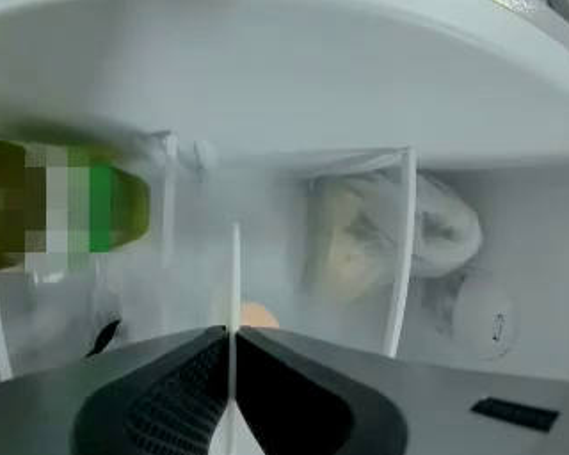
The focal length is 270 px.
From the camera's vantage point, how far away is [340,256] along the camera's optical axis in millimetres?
414

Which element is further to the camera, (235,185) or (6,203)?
(235,185)

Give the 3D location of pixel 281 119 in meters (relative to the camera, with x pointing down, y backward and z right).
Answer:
(-0.067, -0.161, 0.000)

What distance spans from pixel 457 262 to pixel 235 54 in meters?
0.38

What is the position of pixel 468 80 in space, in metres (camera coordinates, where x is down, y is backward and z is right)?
(-0.058, -0.095, 0.079)

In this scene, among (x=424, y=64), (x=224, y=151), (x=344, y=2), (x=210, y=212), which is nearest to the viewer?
(x=344, y=2)

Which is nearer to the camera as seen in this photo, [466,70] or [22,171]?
[466,70]

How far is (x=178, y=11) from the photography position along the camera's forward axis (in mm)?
56

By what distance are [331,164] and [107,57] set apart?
0.925 feet

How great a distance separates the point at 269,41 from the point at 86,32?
72 mm

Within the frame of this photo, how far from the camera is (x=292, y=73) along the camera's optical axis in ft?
0.32

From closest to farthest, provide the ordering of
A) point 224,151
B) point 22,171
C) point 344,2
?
point 344,2, point 22,171, point 224,151

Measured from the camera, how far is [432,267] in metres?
0.37

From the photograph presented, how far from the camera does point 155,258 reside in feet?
1.42

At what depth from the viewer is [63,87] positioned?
99 mm

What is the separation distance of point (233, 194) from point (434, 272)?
344mm

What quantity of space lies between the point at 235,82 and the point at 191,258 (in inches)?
15.71

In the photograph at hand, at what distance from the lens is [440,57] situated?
8.0 centimetres

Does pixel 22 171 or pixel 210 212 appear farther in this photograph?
pixel 210 212

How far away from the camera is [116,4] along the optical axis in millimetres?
48

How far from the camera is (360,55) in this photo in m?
0.08

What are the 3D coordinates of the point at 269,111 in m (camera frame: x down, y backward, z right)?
(-0.066, -0.144, -0.007)

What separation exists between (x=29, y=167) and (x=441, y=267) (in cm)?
45.4
